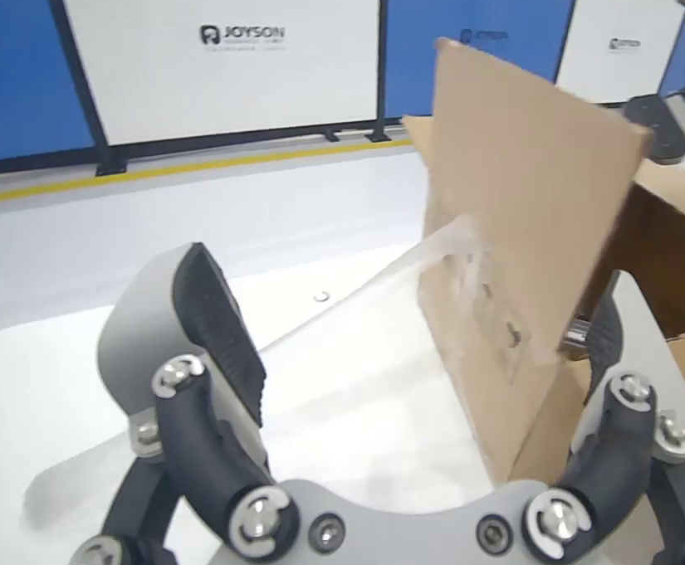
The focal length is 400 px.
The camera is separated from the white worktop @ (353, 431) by 13.6in.
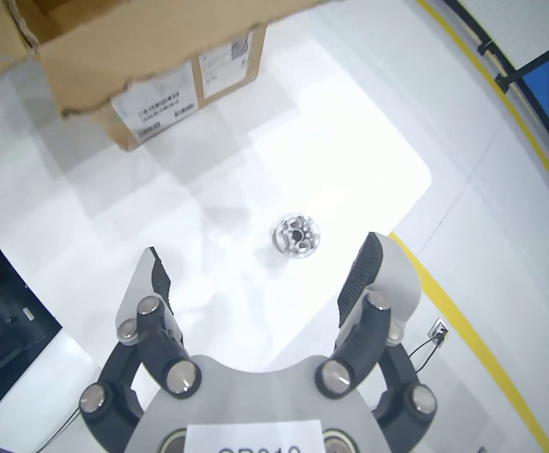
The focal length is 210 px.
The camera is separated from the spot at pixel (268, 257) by 12.0in.
